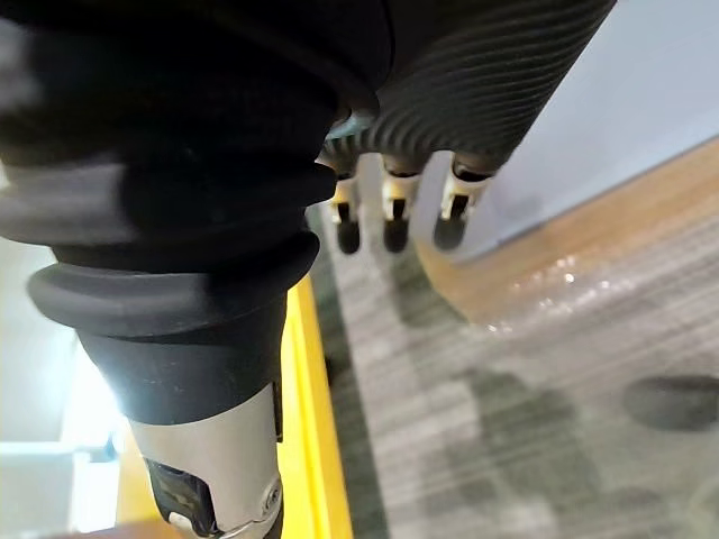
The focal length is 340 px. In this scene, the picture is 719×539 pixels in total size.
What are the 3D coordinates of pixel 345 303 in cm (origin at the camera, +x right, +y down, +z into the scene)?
(-1.1, 4.0, 67.3)

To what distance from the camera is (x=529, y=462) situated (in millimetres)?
453

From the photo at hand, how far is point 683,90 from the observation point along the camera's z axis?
256 mm

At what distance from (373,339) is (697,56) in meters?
0.512

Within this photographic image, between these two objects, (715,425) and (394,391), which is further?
(394,391)

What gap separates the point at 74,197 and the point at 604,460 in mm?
557

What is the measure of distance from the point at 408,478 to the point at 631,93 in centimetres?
53.1

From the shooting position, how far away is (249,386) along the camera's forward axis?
6.3 centimetres

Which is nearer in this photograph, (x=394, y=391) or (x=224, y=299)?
(x=224, y=299)

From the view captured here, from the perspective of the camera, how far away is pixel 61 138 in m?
0.039

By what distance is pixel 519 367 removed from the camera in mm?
490

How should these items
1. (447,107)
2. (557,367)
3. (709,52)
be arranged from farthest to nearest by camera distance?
(557,367)
(709,52)
(447,107)

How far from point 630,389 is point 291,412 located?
1.433ft

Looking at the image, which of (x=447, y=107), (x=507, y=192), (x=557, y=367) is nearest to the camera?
(x=447, y=107)

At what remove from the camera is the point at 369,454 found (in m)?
0.560

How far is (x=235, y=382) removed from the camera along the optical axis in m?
0.060

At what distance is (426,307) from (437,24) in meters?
0.552

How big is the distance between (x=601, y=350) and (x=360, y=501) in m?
0.420

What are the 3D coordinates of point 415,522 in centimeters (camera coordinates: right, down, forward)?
(9.4, 35.0, 49.8)

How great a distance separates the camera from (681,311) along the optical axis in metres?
0.416

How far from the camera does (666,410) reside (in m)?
0.398

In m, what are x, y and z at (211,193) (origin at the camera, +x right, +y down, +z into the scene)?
(-0.018, -0.012, 0.045)

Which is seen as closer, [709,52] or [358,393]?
[709,52]
